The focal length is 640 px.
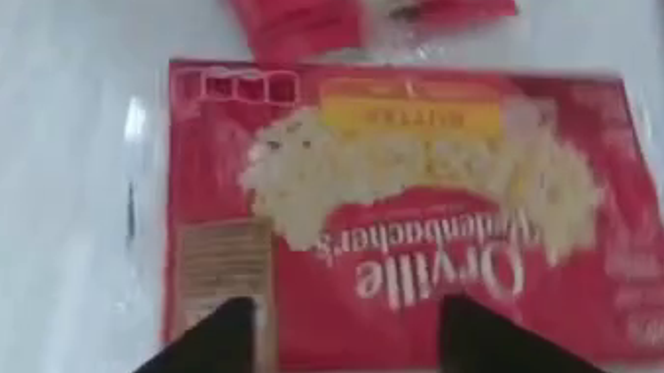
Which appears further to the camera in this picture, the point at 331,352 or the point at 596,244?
the point at 596,244

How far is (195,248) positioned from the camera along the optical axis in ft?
0.537

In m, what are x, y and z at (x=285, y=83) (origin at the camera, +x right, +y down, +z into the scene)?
(-0.015, -0.032, 0.199)

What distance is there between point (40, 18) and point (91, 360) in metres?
0.123

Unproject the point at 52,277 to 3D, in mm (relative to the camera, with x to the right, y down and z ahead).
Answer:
(-77, 25, 167)

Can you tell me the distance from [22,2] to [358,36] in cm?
11.8

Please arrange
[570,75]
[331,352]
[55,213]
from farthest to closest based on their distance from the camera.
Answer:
[570,75]
[55,213]
[331,352]

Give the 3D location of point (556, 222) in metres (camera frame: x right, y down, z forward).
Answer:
(0.067, 0.011, 0.194)

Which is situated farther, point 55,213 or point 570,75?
point 570,75

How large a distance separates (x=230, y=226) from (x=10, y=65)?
0.098 metres

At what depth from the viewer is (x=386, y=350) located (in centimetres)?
16.0

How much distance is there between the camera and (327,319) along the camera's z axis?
0.527ft

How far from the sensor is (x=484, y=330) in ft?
0.288

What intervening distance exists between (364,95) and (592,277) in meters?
0.086

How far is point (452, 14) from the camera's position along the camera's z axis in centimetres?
24.4

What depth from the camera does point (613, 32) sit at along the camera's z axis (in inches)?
10.68

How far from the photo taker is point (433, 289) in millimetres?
172

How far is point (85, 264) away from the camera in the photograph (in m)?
0.172

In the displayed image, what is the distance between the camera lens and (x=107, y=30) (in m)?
0.217

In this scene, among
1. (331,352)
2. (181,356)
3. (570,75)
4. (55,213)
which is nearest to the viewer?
(181,356)

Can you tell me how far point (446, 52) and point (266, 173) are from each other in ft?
0.326

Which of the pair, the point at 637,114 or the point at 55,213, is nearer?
the point at 55,213

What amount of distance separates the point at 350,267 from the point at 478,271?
3.6 cm
